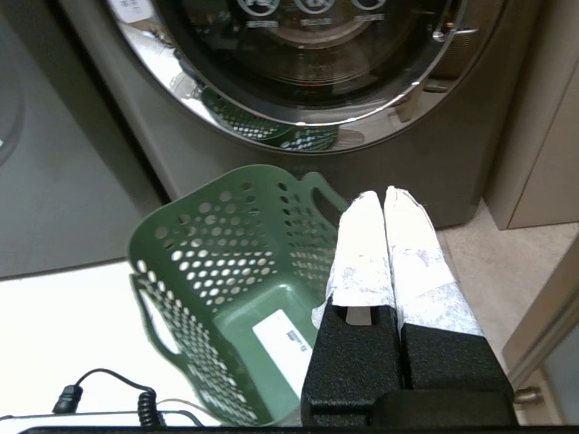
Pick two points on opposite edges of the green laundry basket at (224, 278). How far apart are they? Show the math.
Physical span ≈ 34.4 cm
Opposite edges: (197, 394), (252, 165)
Span in the image = √((252 − 197)² + (394 − 165)²) = 236 px
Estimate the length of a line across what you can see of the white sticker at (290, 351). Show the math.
Physical span ≈ 7.0 cm
Opposite edges: (274, 363), (306, 341)
Span in the image = √((306 − 274)² + (363 − 341)²) = 39 px
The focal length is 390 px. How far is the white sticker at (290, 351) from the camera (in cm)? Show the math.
Depth = focal length × physical span ÷ span in the image = 390 × 7.0 ÷ 39 = 70.0 cm
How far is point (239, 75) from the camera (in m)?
0.56
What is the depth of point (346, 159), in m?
0.70
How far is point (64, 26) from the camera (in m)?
0.55
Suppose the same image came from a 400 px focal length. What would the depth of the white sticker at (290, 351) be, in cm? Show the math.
Depth = focal length × physical span ÷ span in the image = 400 × 7.0 ÷ 39 = 71.8 cm
